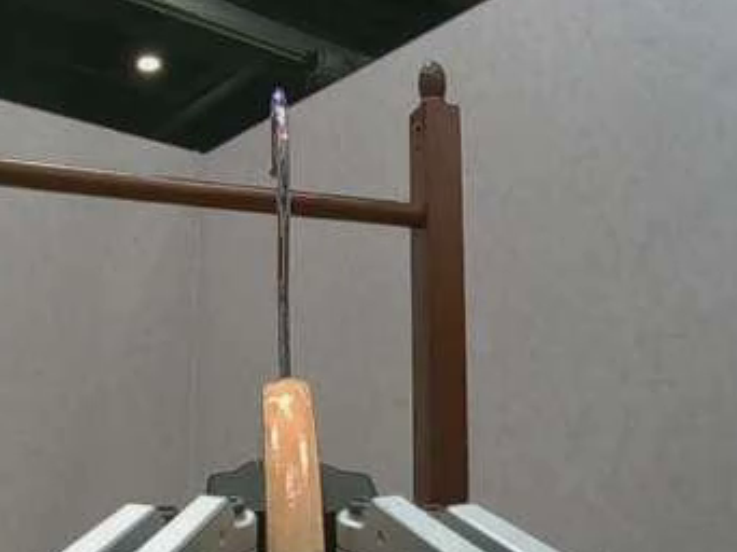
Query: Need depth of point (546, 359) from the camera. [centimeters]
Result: 113.4
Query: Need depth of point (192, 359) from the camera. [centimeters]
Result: 173.5
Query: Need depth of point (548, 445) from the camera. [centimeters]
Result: 111.5
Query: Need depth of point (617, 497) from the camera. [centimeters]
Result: 103.9
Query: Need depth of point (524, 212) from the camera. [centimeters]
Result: 119.6
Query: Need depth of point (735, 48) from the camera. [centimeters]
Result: 102.0
